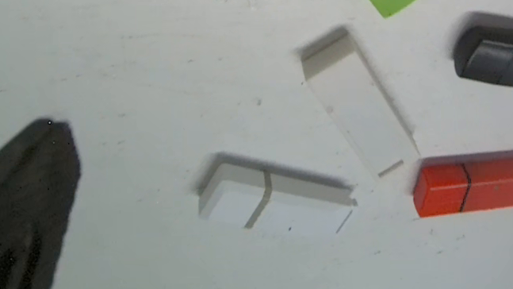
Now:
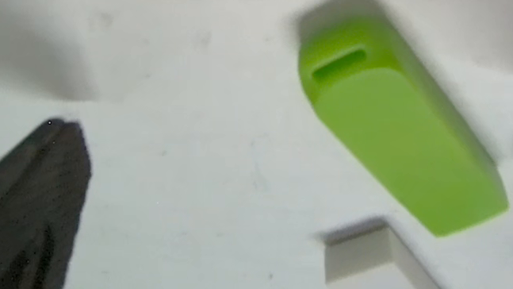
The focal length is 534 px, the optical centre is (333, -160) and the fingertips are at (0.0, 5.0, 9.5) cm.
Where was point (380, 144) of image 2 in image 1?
out of view
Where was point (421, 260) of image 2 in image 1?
[374, 70]
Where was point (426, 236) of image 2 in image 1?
[376, 28]
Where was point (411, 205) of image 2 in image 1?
out of view
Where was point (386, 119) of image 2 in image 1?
out of view
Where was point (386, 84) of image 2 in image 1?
out of view
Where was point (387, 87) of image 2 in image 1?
out of view
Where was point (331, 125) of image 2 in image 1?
out of view
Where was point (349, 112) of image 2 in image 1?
out of view
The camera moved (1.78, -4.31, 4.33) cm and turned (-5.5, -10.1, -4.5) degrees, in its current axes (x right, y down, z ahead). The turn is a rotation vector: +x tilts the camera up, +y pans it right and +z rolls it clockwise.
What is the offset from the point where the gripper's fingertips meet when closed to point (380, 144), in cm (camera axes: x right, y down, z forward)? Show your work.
Match in image 1: out of view, so can't triangulate
Estimated depth: about 9.9 cm
Right of the camera: about 0.9 cm
Down from the camera: about 5.3 cm
Offset = (right, down, depth) - fingertips = (0.9, 5.3, 9.9) - (0.0, 5.0, 9.5) = (0.9, 0.3, 0.4) cm
Would closing now pinch that exact spot? yes
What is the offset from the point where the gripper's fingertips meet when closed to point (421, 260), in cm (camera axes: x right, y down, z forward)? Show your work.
Match in image 1: (374, 70)
Lens distortion: small
Without the rotation = (374, 70) rotated by (5.5, 10.1, 4.5) degrees = (451, 23)
Parallax in y = 23 - 260 = -237 px
Pixels from centre = 23 - (-160) = 183 px
Depth = (focal length * move down - pixels from centre * move ahead) / parallax = (534 * (-4.31) - 183 * 4.33) / (-237) = (-2301.54 - 792.39) / (-237) = -3093.93 / (-237) = 13.1 cm
Right of the camera: about 2.1 cm
Down from the camera: about 9.7 cm
Offset = (right, down, depth) - fingertips = (2.1, 9.7, 13.1) - (0.0, 5.0, 9.5) = (2.1, 4.7, 3.6) cm
Would closing now pinch that exact spot? no
